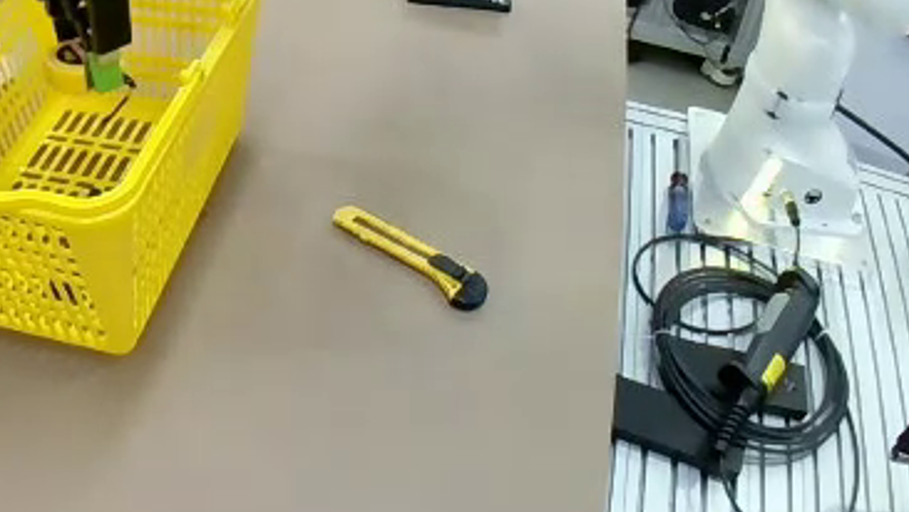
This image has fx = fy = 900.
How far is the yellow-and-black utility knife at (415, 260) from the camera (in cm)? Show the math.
Real span ≈ 14.2 cm
Opposite edges: (336, 214), (482, 300)
Span in pixels = √((482 − 336)² + (300 − 214)²) = 169 px
Depth = focal length × real span ÷ span in pixels = 900 × 14.2 ÷ 169 = 75.6 cm
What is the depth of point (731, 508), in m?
0.74
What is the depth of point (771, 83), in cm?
87.1
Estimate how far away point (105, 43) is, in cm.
57.9
